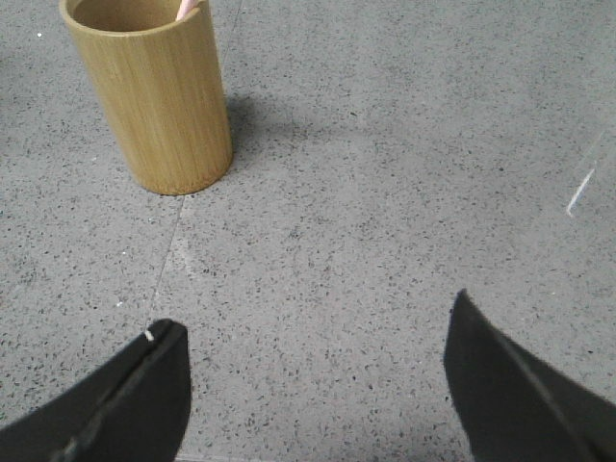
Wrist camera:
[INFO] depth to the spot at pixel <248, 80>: 43.3 cm
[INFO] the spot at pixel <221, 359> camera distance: 27.8 cm
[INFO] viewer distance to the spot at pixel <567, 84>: 42.6 cm
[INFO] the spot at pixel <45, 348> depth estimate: 28.3 cm
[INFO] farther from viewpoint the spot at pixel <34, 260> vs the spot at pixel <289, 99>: the spot at pixel <289, 99>
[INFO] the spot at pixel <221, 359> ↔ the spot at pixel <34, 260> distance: 14.9 cm
